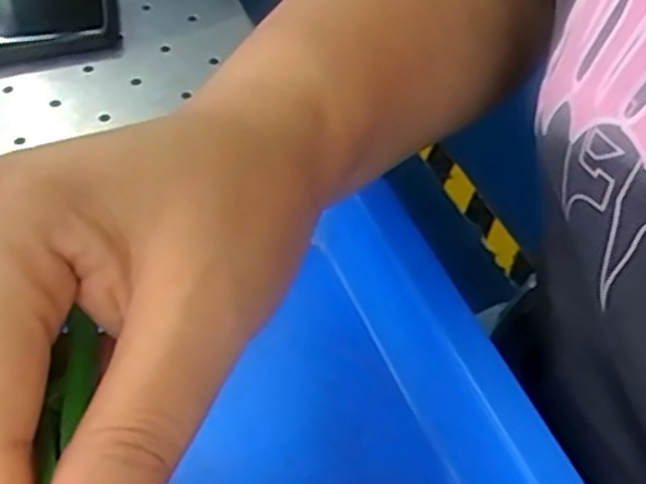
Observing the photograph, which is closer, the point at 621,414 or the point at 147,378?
the point at 147,378

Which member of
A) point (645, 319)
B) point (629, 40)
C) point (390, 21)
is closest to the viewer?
point (629, 40)

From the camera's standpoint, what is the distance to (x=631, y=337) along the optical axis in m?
0.220

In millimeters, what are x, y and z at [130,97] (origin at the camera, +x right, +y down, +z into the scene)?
(-92, -68, 375)

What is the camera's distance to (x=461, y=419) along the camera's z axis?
0.251 metres

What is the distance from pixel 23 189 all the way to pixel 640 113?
140 mm

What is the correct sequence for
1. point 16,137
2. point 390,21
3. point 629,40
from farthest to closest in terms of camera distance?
1. point 16,137
2. point 390,21
3. point 629,40

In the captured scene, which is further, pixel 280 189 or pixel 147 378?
pixel 280 189

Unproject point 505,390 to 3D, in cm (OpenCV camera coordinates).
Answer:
(5.8, 4.8, 25.7)

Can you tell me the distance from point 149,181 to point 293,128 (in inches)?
1.74

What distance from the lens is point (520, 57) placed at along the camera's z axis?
0.969 feet

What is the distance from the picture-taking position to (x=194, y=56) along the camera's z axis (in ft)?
1.294

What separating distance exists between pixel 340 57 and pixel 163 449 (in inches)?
4.61

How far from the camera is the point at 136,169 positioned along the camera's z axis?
0.487 ft

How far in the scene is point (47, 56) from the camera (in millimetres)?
398

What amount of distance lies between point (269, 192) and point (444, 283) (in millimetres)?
123

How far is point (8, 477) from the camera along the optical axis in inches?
5.07

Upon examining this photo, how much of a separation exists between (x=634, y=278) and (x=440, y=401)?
0.074 metres

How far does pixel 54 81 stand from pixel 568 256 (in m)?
0.268

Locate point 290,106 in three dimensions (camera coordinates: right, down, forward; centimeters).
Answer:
(-0.8, -3.2, 18.8)

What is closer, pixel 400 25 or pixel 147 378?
pixel 147 378

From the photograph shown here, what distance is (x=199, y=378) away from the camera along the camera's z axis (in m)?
0.141

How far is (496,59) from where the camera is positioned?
0.282 meters
